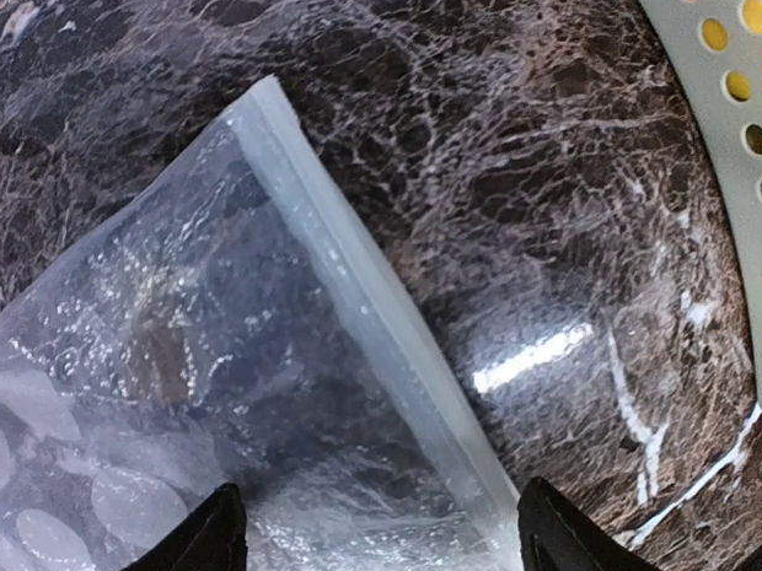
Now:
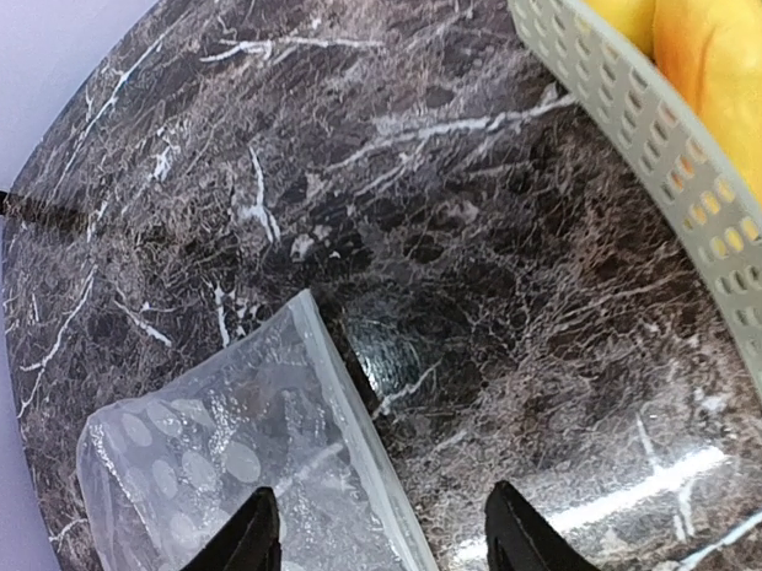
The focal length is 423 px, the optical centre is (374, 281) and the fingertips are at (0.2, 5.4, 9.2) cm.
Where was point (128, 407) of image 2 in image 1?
out of view
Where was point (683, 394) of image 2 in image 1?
[669, 298]
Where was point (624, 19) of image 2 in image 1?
out of view
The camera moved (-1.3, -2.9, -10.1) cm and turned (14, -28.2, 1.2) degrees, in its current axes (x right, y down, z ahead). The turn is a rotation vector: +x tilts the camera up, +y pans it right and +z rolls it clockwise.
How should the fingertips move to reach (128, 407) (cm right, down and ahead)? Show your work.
Match in image 1: out of view, so can't triangulate
Estimated depth ~ 26.9 cm
Right of the camera ~ -18.4 cm
Down from the camera ~ 9.4 cm
Offset = (right, down, depth) - fingertips = (-18.4, 9.4, 26.9) - (0.2, 5.4, 9.2) = (-18.6, 4.0, 17.7) cm
Between the fingers? no
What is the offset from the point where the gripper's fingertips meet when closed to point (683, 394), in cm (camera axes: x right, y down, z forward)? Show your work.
Match in image 1: (669, 298)
Lens distortion: noticeable, but triangulation still works here
Without the rotation = (669, 298) rotated by (-14, 28.2, -1.2) degrees = (1258, 453)
Parallax in x = 1258 - 683 = 575 px
Pixels from centre = 1258 - 374 = 884 px
Depth = (focal length * move right - pixels from centre * move ahead) / parallax = (423 * (-1.3) - 884 * (-10.1)) / 575 = (-549.9 - (-8928.4)) / 575 = 8378.5 / 575 = 14.6 cm
Right of the camera ~ 13.6 cm
Down from the camera ~ 5.0 cm
Offset = (right, down, depth) - fingertips = (13.6, 5.0, 14.6) - (0.2, 5.4, 9.2) = (13.4, -0.4, 5.4) cm
Between the fingers? no
